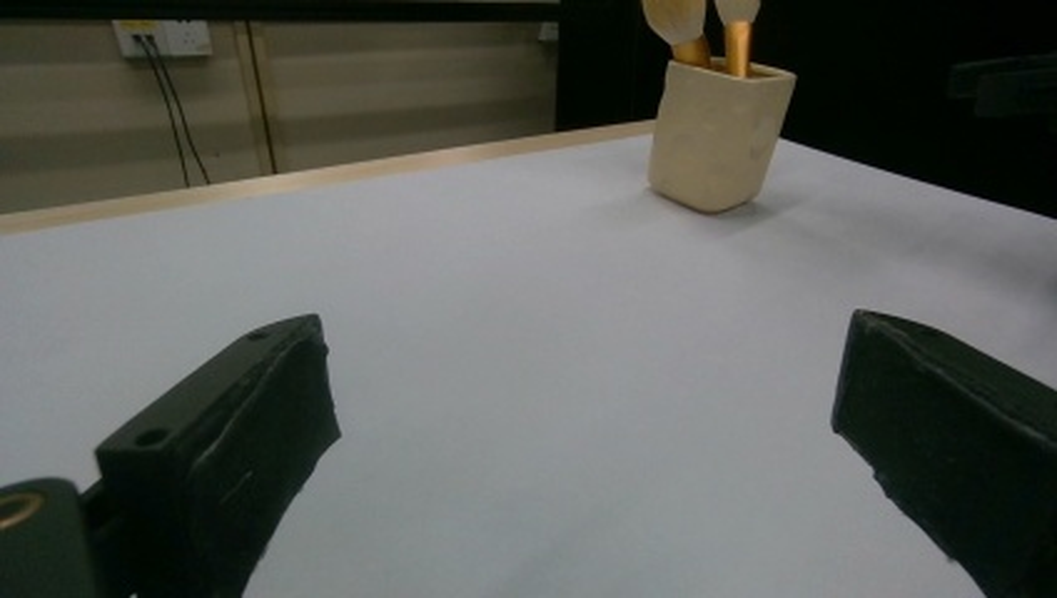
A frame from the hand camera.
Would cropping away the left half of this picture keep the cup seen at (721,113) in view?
Yes
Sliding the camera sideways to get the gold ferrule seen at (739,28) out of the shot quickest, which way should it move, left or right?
Left
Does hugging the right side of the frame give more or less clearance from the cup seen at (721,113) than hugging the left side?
Less
